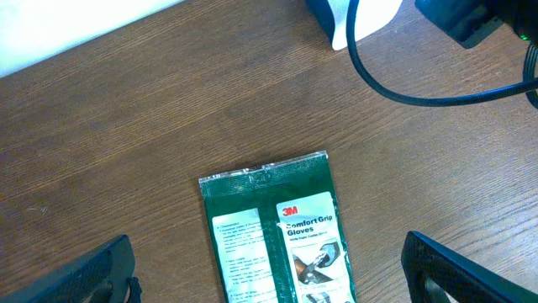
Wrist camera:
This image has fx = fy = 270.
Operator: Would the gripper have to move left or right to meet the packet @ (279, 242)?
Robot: Right.
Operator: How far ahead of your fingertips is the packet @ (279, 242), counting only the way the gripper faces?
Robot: About 14.3cm along the axis.
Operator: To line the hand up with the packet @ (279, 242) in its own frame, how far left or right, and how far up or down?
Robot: It's 1.0cm to the right and 13.8cm down in the gripper's frame.
